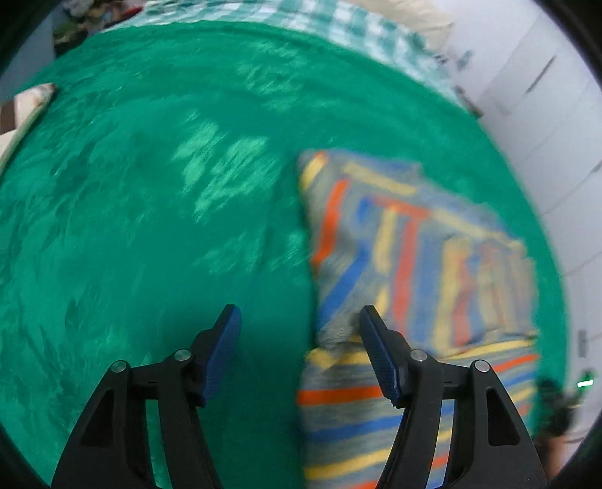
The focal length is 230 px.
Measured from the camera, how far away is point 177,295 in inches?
4.75

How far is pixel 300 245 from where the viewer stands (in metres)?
0.157

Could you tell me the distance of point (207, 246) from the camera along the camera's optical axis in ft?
0.455

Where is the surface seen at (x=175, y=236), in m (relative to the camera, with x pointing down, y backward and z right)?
(-0.008, -0.136, -0.079)

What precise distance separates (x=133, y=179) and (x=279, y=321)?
0.505ft

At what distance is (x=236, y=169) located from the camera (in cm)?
17.2

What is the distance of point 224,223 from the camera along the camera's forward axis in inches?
5.87

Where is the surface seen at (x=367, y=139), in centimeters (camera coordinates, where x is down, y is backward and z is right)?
(-12.9, -24.3, 8.3)

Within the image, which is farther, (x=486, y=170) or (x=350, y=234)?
(x=486, y=170)

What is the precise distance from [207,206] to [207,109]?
13.1cm

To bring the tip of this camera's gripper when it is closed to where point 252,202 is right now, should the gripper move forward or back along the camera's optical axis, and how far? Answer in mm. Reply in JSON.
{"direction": "forward", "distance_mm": 31}

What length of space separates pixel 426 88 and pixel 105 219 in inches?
35.30

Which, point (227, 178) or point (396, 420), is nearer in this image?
point (396, 420)

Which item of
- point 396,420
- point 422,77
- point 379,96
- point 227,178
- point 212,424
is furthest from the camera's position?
point 422,77

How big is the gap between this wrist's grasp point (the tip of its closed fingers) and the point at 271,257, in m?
0.037

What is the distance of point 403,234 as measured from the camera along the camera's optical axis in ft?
0.621

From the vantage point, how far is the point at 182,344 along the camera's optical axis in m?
0.110

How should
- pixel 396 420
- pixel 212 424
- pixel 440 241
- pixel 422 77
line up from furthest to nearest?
pixel 422 77, pixel 440 241, pixel 396 420, pixel 212 424

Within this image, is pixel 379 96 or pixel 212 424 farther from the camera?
pixel 379 96

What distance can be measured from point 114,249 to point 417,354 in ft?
0.581

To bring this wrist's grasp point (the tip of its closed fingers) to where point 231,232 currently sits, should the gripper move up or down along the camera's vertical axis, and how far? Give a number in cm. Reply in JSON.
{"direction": "up", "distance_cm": 4.6}

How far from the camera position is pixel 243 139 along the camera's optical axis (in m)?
0.189

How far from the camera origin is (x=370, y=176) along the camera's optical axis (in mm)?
209

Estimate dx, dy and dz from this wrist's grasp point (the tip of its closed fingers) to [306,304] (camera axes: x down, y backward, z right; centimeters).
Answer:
(-0.1, -0.9, 0.6)

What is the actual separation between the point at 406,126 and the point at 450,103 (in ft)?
1.896

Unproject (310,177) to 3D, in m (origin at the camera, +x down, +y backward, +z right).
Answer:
(-0.058, -0.183, 0.011)

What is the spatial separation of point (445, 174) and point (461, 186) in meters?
0.035
